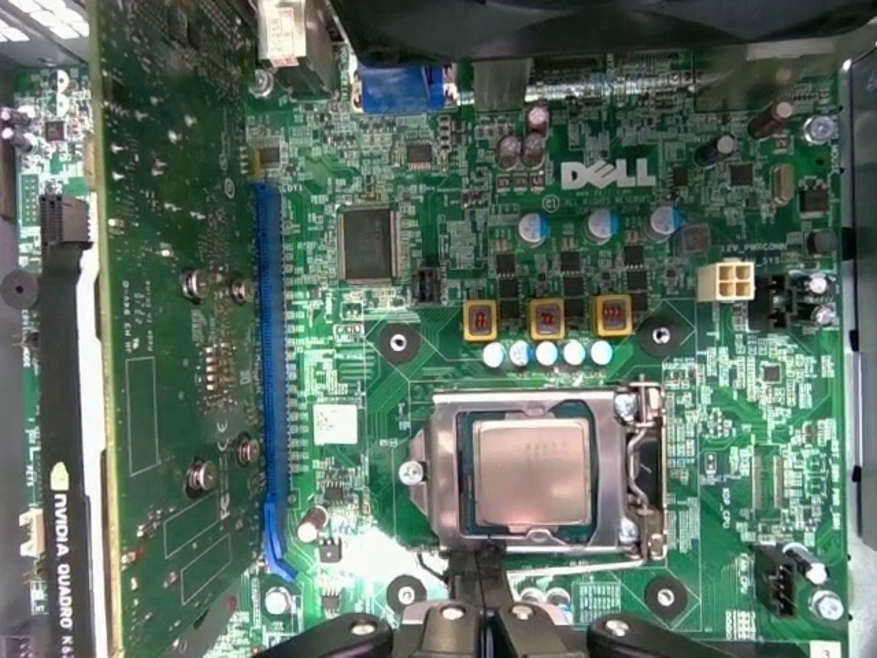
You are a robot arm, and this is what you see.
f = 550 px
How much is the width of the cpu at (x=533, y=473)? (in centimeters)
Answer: Best guess: 3.2 centimeters.
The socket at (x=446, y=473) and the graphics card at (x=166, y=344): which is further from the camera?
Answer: I think the socket.
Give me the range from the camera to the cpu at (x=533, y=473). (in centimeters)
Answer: Somewhere near 15.2 centimeters.
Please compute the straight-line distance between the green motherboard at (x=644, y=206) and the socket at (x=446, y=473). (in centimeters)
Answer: I'd say 9.5 centimeters.
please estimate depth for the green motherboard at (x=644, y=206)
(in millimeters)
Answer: It's roughly 154 millimeters from the lens.
